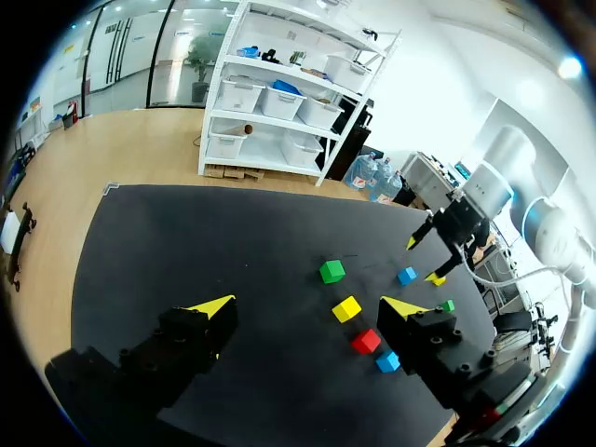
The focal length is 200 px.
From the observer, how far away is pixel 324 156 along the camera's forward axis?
5.943 ft

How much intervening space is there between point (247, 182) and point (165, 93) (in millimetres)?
2299

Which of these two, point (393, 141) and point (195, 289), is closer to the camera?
point (195, 289)

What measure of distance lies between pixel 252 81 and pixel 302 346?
1.526 m

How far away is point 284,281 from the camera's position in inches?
12.12

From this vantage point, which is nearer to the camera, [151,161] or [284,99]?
[284,99]

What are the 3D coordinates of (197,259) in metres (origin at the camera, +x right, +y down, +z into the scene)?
(-0.168, 0.049, 0.266)

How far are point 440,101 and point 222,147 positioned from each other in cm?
275.5

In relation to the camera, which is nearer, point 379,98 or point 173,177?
point 173,177

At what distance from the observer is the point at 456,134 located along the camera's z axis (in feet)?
7.302

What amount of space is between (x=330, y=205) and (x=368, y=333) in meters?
0.326

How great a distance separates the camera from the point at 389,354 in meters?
0.255

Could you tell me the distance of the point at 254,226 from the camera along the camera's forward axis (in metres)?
0.356

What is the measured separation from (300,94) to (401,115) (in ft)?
4.827

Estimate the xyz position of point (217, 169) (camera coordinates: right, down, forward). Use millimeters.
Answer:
(-724, -475, 1421)

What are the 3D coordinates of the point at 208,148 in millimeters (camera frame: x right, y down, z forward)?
(-766, -614, 1295)

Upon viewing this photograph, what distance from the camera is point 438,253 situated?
597 mm

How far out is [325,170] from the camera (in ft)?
5.869

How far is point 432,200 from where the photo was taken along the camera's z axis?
282.0 cm

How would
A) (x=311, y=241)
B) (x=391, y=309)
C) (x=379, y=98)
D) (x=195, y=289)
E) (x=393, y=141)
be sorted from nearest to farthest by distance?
1. (x=391, y=309)
2. (x=195, y=289)
3. (x=311, y=241)
4. (x=379, y=98)
5. (x=393, y=141)

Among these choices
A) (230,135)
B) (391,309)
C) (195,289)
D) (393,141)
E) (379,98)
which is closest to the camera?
(391,309)

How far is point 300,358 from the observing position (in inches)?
9.15

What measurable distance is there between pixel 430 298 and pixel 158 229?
627 millimetres
